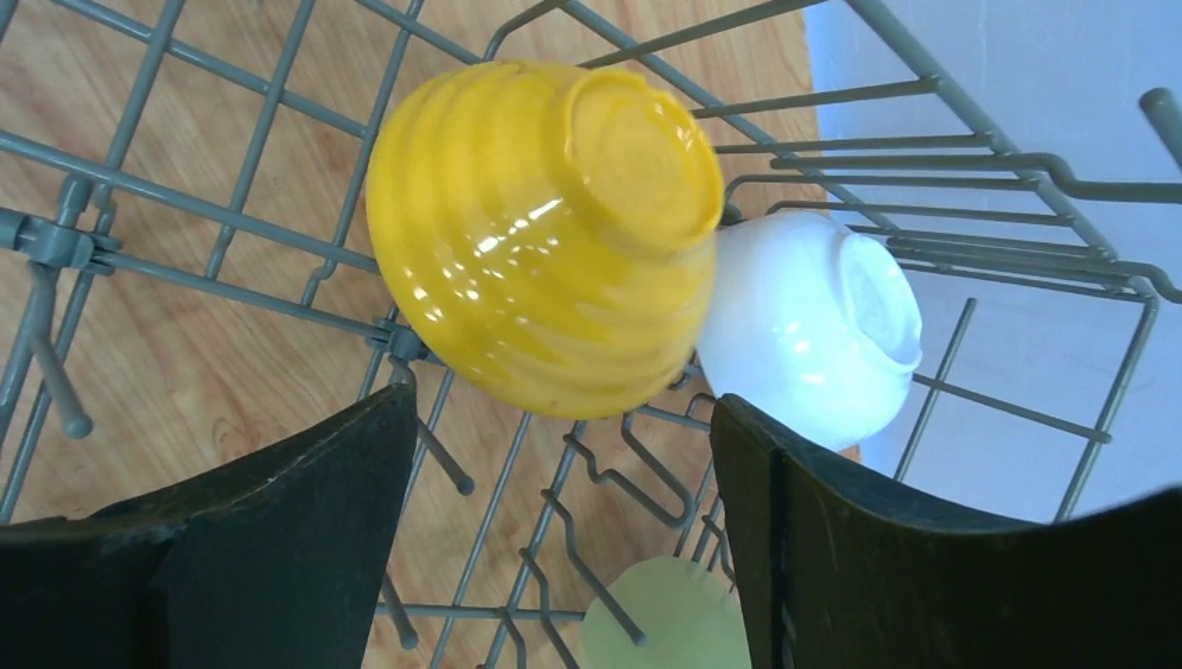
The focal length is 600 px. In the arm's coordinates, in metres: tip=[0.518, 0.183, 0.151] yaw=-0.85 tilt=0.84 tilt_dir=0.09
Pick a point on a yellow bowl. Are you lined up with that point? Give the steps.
Yellow bowl: at (544, 187)
Going straight down, the gripper lands at: (408, 316)
Gap right in the image: about -0.013 m (measured parallel to the ground, though from here the point appears right of the landing spot)
Gap up in the image: about 0.053 m
Image right, in the arm's axes = (cos(yaw), sin(yaw)) = (cos(-0.85), sin(-0.85)) = (0.660, -0.751)
Image up, in the arm's axes = (-sin(yaw), cos(yaw)) = (0.751, 0.660)
Move = gap right * image right + gap up * image up = -0.013 * (0.660, -0.751) + 0.053 * (0.751, 0.660) = (0.031, 0.045) m
Goal = tip + move = (0.518, 0.183) + (0.031, 0.045) = (0.549, 0.228) m
Distance to move = sqrt(0.031^2 + 0.045^2) = 0.055 m
Lined up (within 0.02 m)? 0.055 >= 0.02, so no
